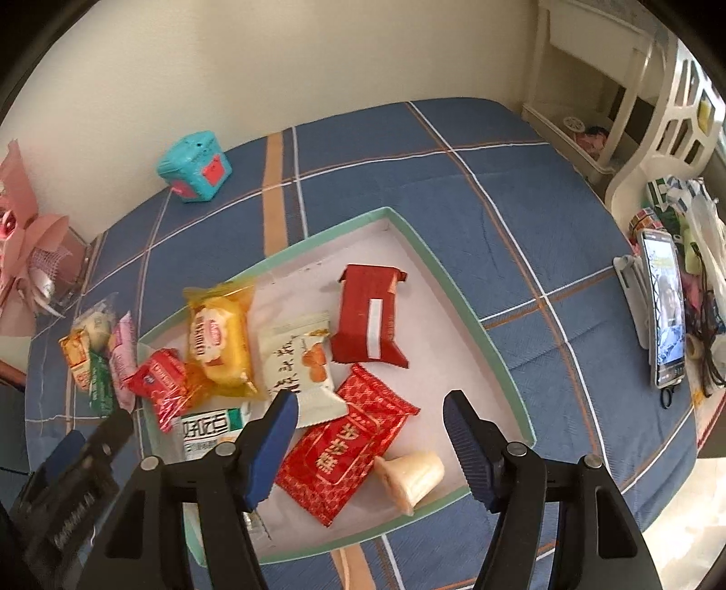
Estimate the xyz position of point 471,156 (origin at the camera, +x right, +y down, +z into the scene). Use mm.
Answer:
(132, -208, 295)

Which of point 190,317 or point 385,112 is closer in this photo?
point 190,317

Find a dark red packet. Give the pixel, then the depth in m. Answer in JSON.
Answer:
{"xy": [370, 318], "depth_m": 0.200}

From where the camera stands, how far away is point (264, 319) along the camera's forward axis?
239mm

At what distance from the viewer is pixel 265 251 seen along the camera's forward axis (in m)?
0.27

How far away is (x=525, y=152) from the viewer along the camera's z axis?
0.972 feet

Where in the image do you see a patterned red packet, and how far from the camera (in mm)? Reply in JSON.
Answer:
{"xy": [347, 447], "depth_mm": 181}

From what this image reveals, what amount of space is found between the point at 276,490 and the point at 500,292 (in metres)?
0.25

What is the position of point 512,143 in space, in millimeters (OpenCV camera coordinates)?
(211, -255, 305)

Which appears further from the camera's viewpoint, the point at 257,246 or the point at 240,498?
the point at 257,246

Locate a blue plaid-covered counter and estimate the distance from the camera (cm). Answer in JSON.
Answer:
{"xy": [522, 218], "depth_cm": 25.2}

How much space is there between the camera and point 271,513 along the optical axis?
0.575 feet

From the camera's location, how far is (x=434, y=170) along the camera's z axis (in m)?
0.29

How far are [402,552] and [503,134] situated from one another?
51.4cm

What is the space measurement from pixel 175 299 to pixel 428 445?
29.4 centimetres

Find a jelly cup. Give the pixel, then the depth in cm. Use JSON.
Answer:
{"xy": [411, 474], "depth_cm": 14.8}

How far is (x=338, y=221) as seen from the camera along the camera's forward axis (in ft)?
0.89

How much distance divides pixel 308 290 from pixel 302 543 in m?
0.22

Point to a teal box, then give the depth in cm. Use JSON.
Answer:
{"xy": [195, 166], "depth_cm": 27.0}

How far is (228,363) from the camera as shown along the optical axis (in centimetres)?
18.8

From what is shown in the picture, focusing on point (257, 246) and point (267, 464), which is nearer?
point (267, 464)

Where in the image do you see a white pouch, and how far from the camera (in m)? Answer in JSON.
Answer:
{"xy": [302, 359], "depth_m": 0.196}

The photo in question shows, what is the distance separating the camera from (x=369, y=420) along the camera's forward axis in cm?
18.5
